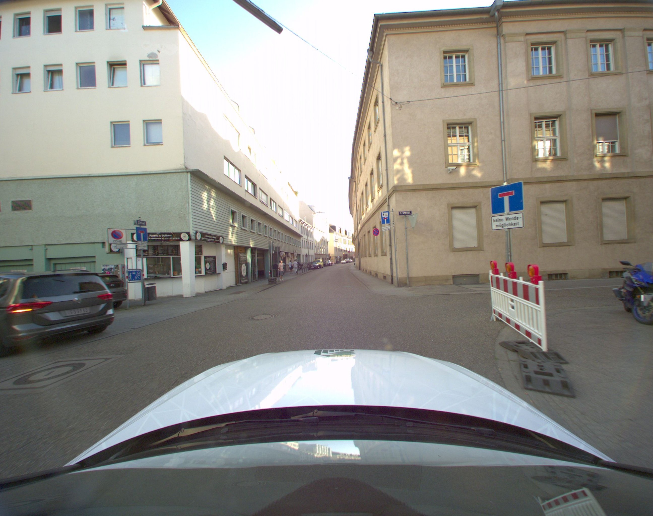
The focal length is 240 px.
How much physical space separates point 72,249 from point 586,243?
25.5 m

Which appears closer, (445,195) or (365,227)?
(445,195)

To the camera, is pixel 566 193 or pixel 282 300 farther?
pixel 566 193

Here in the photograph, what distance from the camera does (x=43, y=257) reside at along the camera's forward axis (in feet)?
40.6

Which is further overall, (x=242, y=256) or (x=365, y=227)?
(x=365, y=227)

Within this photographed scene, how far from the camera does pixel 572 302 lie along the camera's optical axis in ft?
22.5

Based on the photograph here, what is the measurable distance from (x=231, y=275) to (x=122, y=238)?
834 cm

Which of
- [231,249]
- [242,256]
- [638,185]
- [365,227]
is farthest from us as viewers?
[365,227]

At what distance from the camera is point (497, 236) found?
12214 mm

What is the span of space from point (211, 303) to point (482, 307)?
9.77 metres

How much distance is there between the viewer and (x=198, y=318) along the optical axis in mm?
7047

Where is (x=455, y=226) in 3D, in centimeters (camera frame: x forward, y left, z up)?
(1239, -633, 152)

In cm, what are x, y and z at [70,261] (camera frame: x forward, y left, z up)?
(1265, 1349, -27)

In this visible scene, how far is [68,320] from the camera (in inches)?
194

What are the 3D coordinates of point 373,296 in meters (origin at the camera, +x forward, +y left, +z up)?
(9.61, -1.68, -1.54)

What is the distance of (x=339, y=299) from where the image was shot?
29.7 ft

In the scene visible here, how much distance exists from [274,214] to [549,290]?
26264 mm

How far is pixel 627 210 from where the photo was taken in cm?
1193

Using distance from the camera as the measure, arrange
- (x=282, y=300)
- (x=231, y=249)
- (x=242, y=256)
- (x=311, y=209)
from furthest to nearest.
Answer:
(x=311, y=209)
(x=242, y=256)
(x=231, y=249)
(x=282, y=300)

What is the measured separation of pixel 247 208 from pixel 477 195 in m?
16.3

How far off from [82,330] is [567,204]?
18.5 m

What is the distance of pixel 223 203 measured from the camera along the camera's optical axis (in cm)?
1593

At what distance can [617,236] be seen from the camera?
12045 mm
